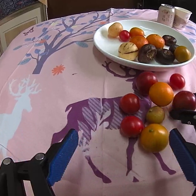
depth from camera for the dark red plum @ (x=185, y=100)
around 0.150 metres

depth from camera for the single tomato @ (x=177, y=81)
around 0.195 metres

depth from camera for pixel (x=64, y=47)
around 0.334 metres

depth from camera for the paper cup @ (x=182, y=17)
around 0.330 metres

